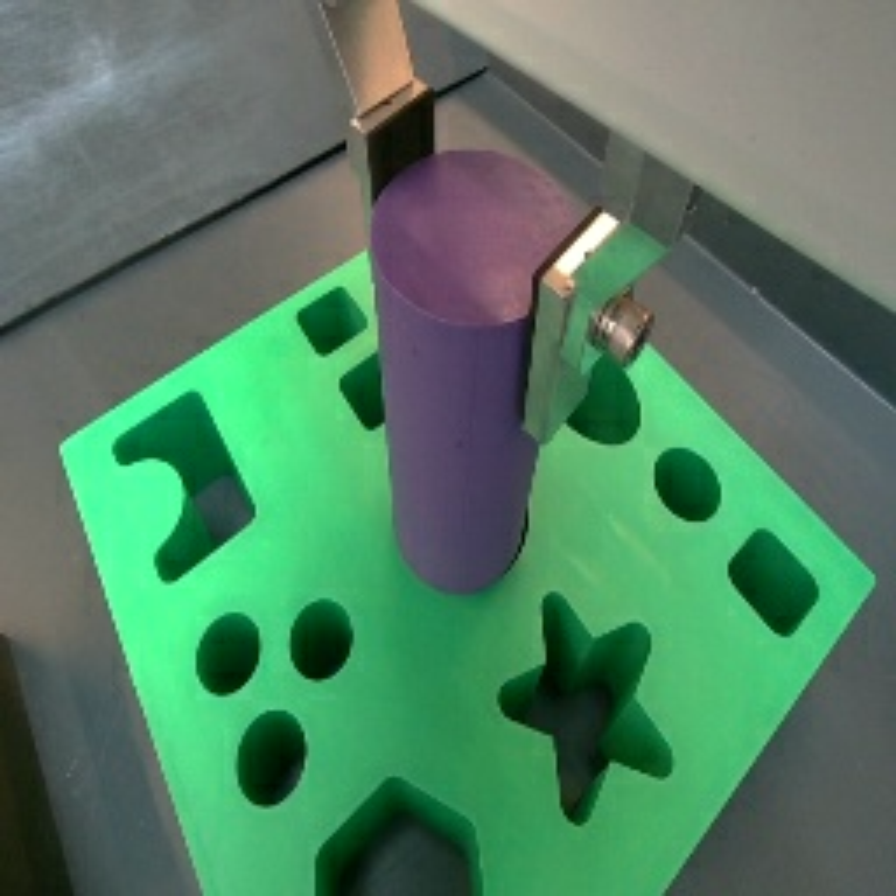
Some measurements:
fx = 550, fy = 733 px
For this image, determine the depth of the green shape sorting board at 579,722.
About 223 millimeters.
